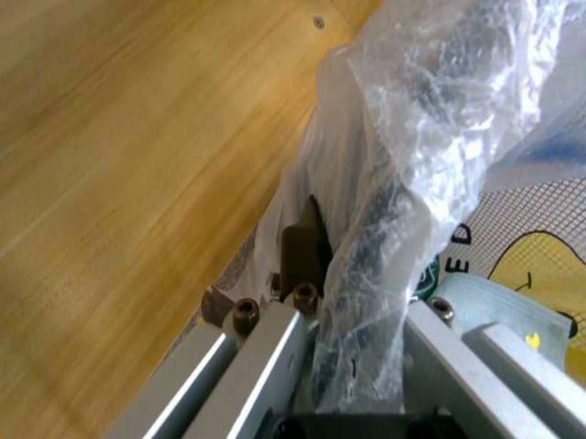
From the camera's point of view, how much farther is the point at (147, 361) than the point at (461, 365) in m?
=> Seen from the camera, the point at (147, 361) lies further off than the point at (461, 365) by about 0.156 metres.
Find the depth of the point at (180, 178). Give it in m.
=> Looking through the camera, the point at (180, 178) is about 0.270 metres away.
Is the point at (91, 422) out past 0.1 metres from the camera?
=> Yes
